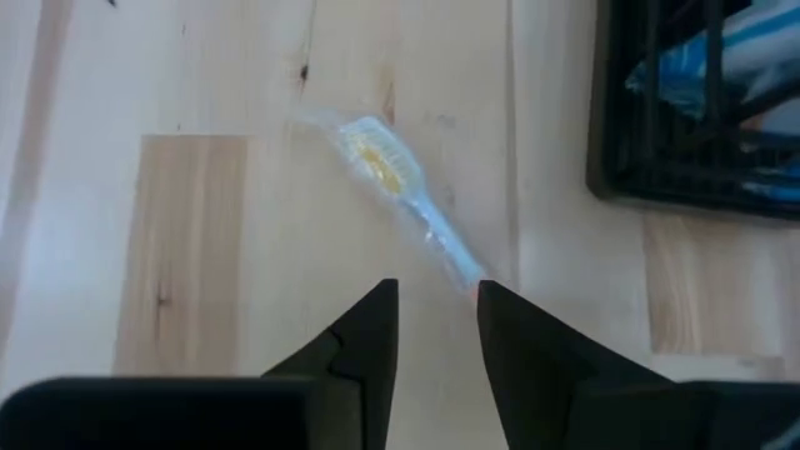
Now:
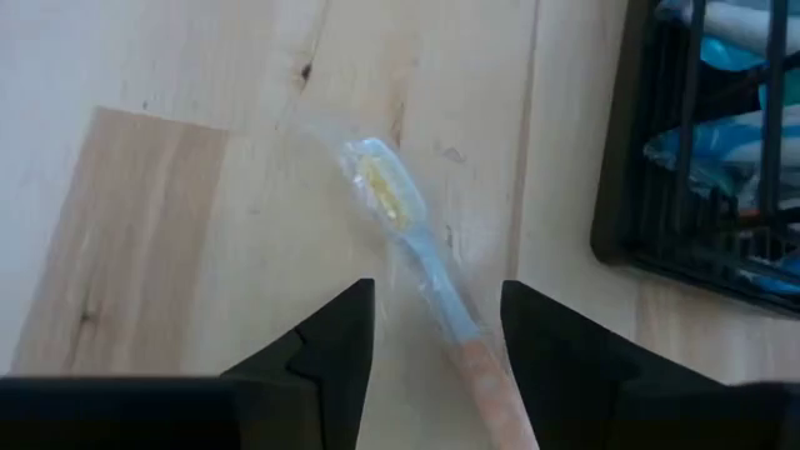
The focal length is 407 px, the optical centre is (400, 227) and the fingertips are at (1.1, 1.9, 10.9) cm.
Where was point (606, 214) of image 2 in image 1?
[596, 151]
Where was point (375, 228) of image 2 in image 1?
[376, 194]
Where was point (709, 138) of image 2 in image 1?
[680, 59]
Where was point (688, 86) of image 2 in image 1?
[649, 16]
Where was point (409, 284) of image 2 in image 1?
[418, 241]
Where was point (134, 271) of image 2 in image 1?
[191, 263]
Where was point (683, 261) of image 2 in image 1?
[678, 185]
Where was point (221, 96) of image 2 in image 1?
[237, 108]
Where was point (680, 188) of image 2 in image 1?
[651, 114]
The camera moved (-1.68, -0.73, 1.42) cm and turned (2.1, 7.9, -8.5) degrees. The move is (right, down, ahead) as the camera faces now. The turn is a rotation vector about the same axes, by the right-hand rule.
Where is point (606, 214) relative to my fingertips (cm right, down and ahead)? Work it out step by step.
Same point in image 1: (596, 151)
Lens distortion: small
Corrected for the turn = (596, 151) rotated by (-2.1, -7.9, 8.5) degrees = (537, 194)
Parallax in x = 537 - 606 = -69 px
Pixels from centre = 537 - 400 = 137 px
Depth = (focal length * move right - pixels from centre * move ahead) / parallax = (407 * (-1.68) - 137 * 1.42) / (-69) = (-683.76 - 194.54) / (-69) = -878.3 / (-69) = 12.7 cm
Right of the camera = (x - centre x) * depth / focal length = (606 - 400) * 12.7 / 407 = 6.4 cm
Down from the camera = (y - centre y) * depth / focal length = (214 - 227) * 12.7 / 407 = -0.4 cm
From the fingertips = (right, down, depth) - fingertips = (6.4, -0.4, 12.7) - (1.1, 1.9, 10.9) = (5.3, -2.3, 1.8) cm
Between the fingers? no
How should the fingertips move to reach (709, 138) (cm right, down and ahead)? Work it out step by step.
Same point in image 1: (680, 59)
Lens distortion: small
Corrected for the turn = (680, 59) rotated by (-2.1, -7.9, 8.5) degrees = (620, 124)
Parallax in x = 620 - 709 = -89 px
Pixels from centre = 620 - 400 = 220 px
Depth = (focal length * move right - pixels from centre * move ahead) / parallax = (407 * (-1.68) - 220 * 1.42) / (-89) = (-683.76 - 312.4) / (-89) = -996.16 / (-89) = 11.2 cm
Right of the camera = (x - centre x) * depth / focal length = (709 - 400) * 11.2 / 407 = 8.5 cm
Down from the camera = (y - centre y) * depth / focal length = (138 - 227) * 11.2 / 407 = -2.4 cm
From the fingertips = (right, down, depth) - fingertips = (8.5, -2.4, 11.2) - (1.1, 1.9, 10.9) = (7.4, -4.3, 0.3) cm
Between the fingers? no
